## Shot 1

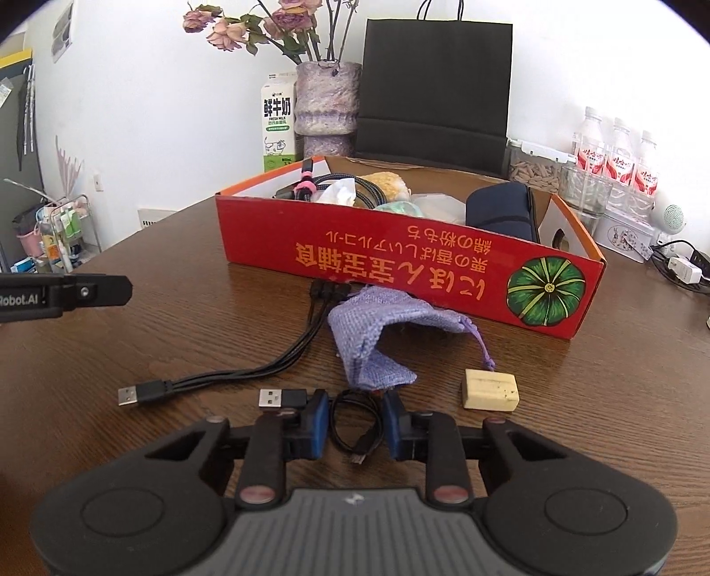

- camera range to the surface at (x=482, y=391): 17 cm
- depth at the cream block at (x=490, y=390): 17 cm
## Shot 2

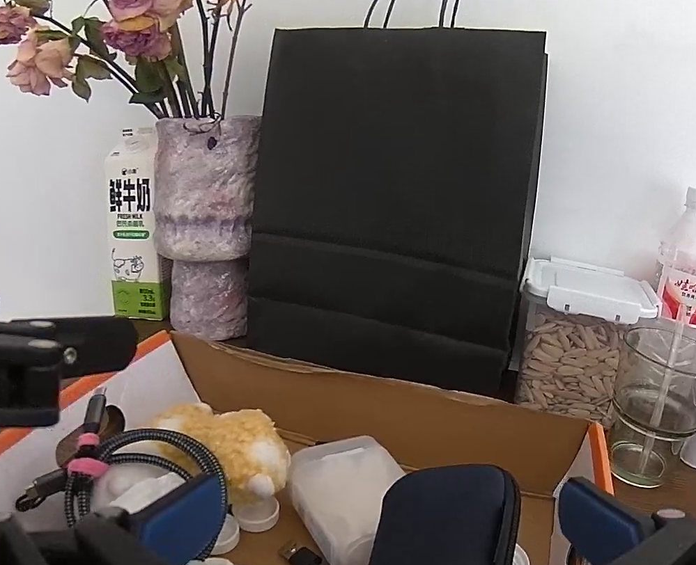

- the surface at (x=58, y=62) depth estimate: 43 cm
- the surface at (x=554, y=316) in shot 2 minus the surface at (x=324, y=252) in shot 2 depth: -7 cm
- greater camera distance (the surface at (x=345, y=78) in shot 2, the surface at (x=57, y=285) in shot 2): the surface at (x=57, y=285) in shot 2
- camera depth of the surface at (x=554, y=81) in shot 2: 45 cm
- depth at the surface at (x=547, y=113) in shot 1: 44 cm
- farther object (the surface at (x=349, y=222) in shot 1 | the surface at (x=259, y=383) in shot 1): the surface at (x=349, y=222) in shot 1
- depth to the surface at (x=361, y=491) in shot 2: 27 cm
